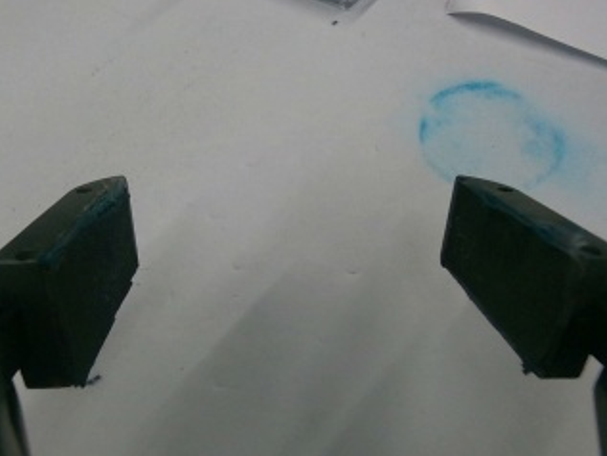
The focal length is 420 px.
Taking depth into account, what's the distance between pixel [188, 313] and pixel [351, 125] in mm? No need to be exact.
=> 89mm.
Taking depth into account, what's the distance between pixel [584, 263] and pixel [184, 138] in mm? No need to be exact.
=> 135mm.
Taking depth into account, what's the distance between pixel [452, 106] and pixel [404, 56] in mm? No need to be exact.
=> 31mm.
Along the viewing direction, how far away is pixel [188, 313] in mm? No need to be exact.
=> 126mm.
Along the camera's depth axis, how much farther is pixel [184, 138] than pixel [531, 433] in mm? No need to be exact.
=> 54mm.
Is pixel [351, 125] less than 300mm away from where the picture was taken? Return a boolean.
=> True
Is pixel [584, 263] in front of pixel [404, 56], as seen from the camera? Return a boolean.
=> True
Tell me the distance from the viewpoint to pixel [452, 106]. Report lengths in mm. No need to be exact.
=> 156mm.
